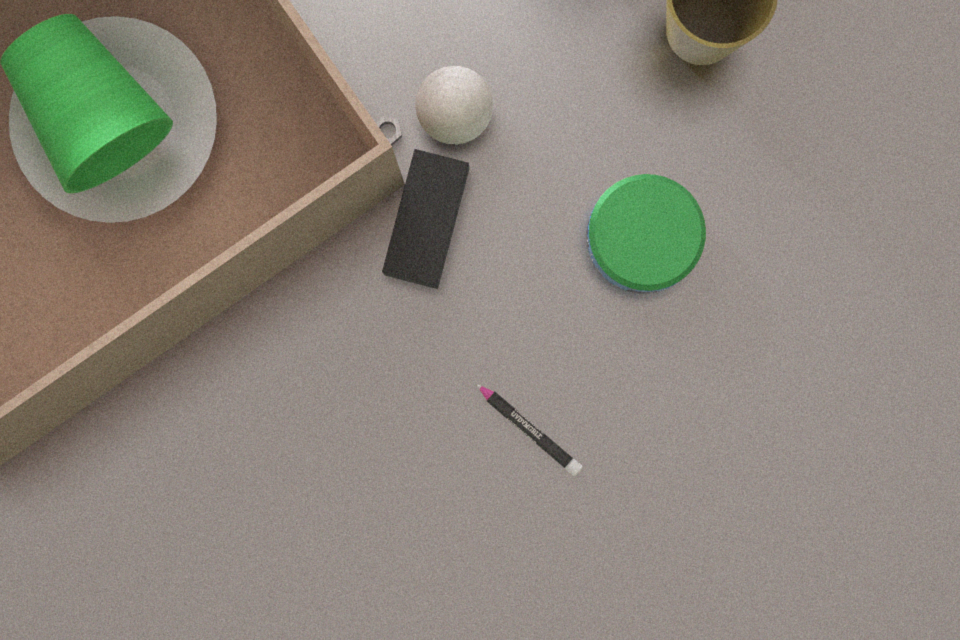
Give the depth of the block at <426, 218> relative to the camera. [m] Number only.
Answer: 1.18
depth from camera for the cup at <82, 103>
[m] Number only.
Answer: 1.12
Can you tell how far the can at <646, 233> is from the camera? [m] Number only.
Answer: 1.17
